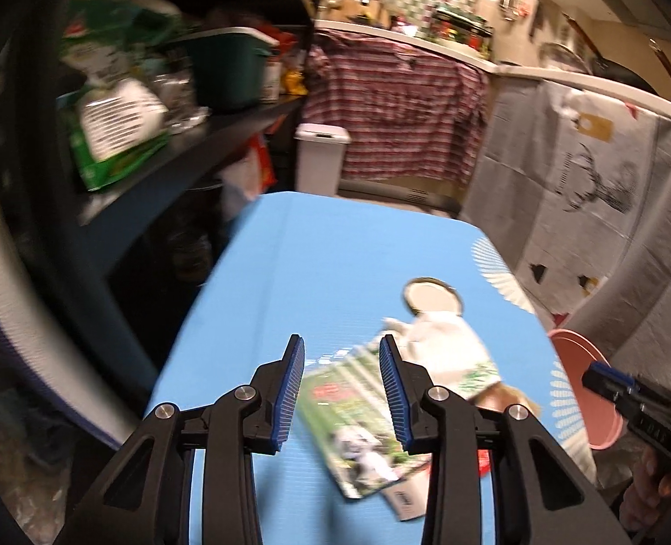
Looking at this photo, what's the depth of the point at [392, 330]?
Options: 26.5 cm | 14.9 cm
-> 26.5 cm
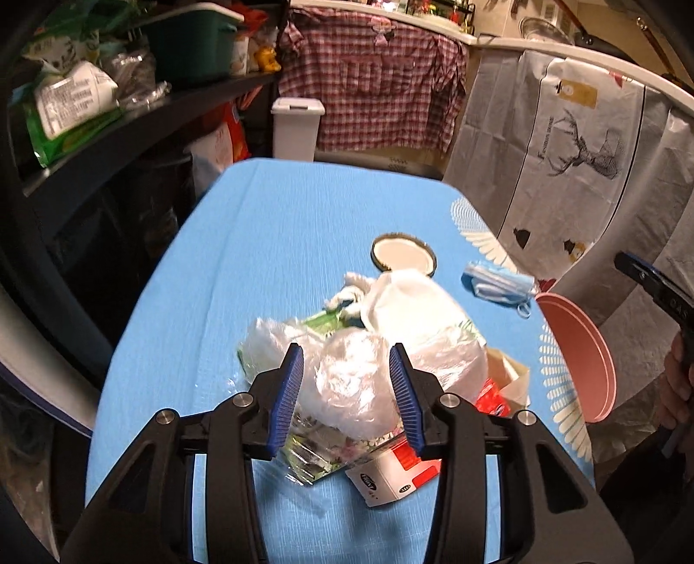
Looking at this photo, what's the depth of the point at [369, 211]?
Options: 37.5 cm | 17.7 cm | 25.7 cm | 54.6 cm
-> 37.5 cm
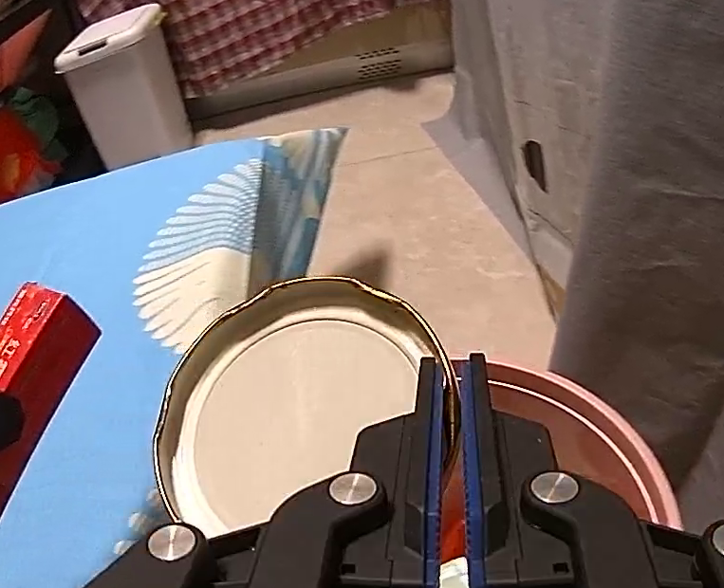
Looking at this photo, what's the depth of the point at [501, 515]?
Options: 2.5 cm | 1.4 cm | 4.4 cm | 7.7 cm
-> 7.7 cm
